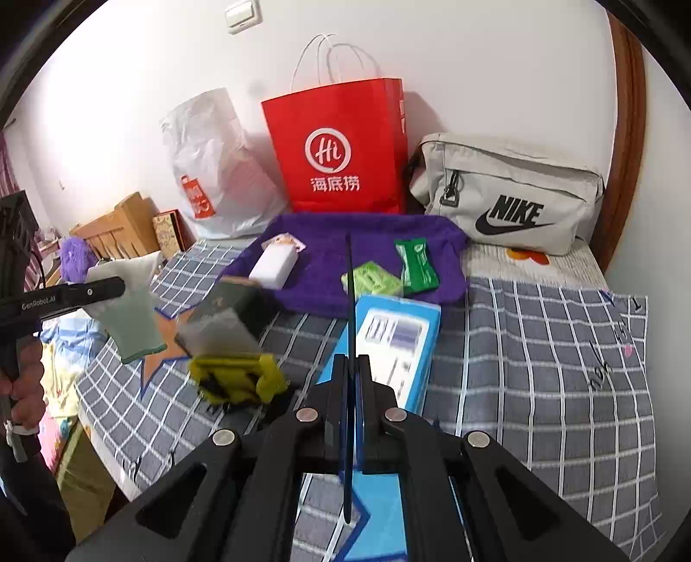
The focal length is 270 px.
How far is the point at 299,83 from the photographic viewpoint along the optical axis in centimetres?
41.8

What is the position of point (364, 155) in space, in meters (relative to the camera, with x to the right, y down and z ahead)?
(0.022, -0.229, 0.397)

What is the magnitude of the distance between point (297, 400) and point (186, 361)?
189 millimetres

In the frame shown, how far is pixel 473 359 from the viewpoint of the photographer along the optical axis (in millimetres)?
270

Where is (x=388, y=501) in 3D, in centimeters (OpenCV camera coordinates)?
(3.4, 18.4, 18.3)

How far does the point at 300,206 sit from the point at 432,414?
17.74 inches

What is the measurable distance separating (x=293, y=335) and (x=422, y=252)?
0.23 meters

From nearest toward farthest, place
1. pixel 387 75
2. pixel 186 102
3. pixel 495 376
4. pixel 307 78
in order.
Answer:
1. pixel 495 376
2. pixel 186 102
3. pixel 387 75
4. pixel 307 78

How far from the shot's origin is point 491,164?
13.32 inches

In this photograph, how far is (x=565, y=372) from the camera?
0.745 ft

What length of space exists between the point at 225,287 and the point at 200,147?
28.4 centimetres

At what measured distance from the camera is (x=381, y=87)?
308 millimetres

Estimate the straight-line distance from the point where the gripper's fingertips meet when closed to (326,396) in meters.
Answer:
0.04

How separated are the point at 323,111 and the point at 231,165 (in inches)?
7.81

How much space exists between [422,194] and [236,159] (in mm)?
356

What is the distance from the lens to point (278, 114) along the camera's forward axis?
1.246 ft

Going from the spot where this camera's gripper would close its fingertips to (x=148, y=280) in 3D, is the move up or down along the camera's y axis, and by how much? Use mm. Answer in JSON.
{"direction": "up", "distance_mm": 49}

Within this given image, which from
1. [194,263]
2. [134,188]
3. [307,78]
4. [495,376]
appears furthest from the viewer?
[134,188]

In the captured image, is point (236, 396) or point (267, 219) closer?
point (236, 396)

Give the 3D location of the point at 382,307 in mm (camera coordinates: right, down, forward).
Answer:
(32, 13, 272)

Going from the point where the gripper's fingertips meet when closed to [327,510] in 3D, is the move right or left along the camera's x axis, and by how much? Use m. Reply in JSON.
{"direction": "left", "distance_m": 0.023}

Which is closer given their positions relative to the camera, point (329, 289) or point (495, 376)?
point (495, 376)

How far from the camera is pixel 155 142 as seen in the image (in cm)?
58.3

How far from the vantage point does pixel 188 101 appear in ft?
1.01

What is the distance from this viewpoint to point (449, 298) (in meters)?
0.30

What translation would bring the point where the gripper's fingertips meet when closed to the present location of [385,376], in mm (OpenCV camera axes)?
(28, 33, 90)

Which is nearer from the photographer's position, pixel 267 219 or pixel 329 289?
pixel 329 289
